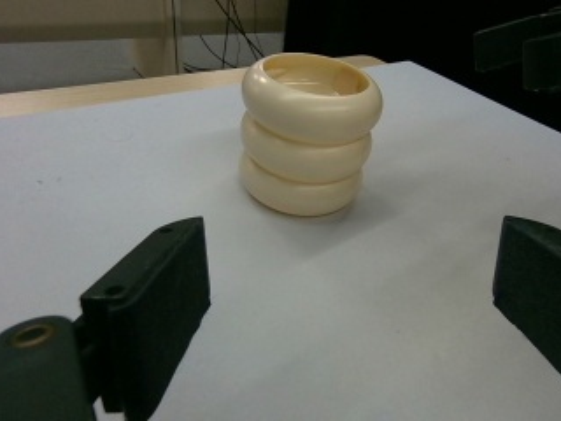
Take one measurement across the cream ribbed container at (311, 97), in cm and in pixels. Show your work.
Real size ≈ 13.1 cm
Opposite edges: (307, 215), (313, 55)
Apparent size = √((313 − 307)² + (215 − 55)²) = 160 px
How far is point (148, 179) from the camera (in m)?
0.31
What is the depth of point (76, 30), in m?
1.34
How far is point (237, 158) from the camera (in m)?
0.36
